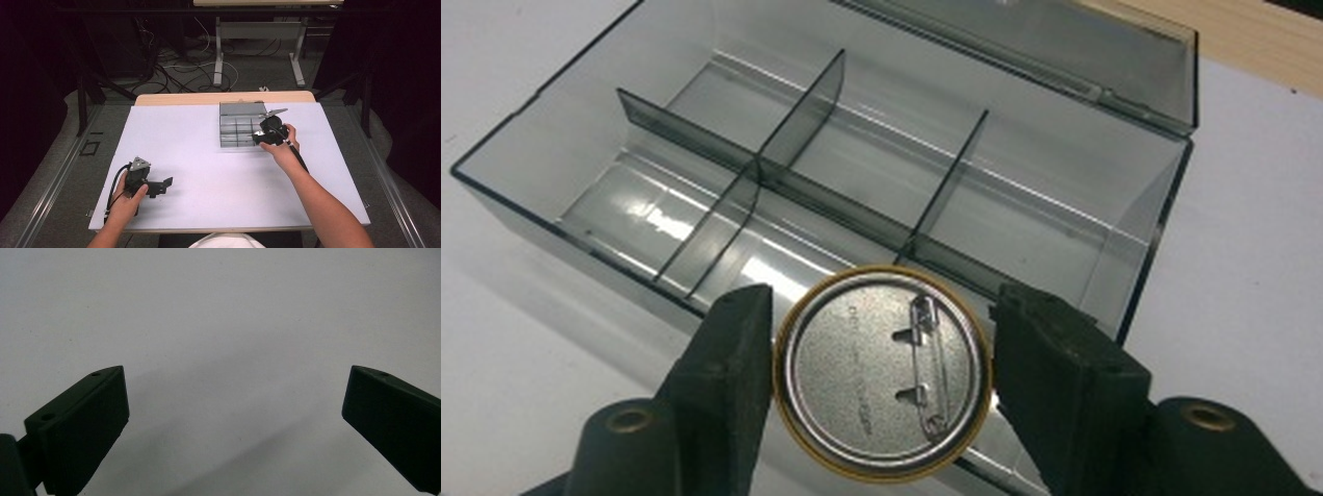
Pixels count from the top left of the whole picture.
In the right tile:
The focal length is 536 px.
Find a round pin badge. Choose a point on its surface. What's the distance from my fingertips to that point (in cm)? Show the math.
Where the fingertips would meet: pixel (878, 325), depth ≈ 11.2 cm
Round pin badge: pixel (882, 375), depth ≈ 9.5 cm
Forward = object depth − fingertip depth = 9.5 − 11.2 = -1.7 cm
Right of the fingertips ≈ -0.1 cm
Down from the fingertips ≈ 0.8 cm
Straight-line distance = √(forward² + right² + down²) = √((-1.7)² + (-0.1)² + 0.8²) = 1.9 cm
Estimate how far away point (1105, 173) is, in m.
0.20
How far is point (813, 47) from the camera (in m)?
0.23
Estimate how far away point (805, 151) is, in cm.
21.1
